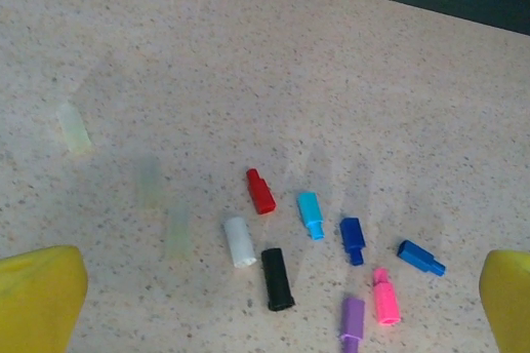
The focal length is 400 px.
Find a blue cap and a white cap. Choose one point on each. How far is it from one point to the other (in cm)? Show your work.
Blue cap: pixel (309, 206), depth ≈ 29.9 cm
White cap: pixel (236, 227), depth ≈ 27.2 cm
Offset across the image ≈ 5.3 cm
Depth offset = 29.9 − 27.2 = 2.7 cm
Distance = √(offset across the image² + depth offset²) = √(5.3² + 2.7²) = 5.9 cm
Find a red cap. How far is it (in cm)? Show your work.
Pixel: (262, 199)
Edges: (248, 170), (268, 211)
Size in pixels = √((268 − 248)² + (211 − 170)²) = 46 px
Real size ≈ 3.6 cm
Distance = focal length × real size / size in pixels = 400 × 3.6 / 46 = 31.3 cm
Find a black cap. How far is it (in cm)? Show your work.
Pixel: (281, 300)
Edges: (267, 249), (282, 309)
Size in pixels = √((282 − 267)² + (309 − 249)²) = 62 px
Real size ≈ 3.8 cm
Distance = focal length × real size / size in pixels = 400 × 3.8 / 62 = 24.5 cm
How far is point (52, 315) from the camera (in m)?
0.08
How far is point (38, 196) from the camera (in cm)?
26.3
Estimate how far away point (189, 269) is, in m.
0.26
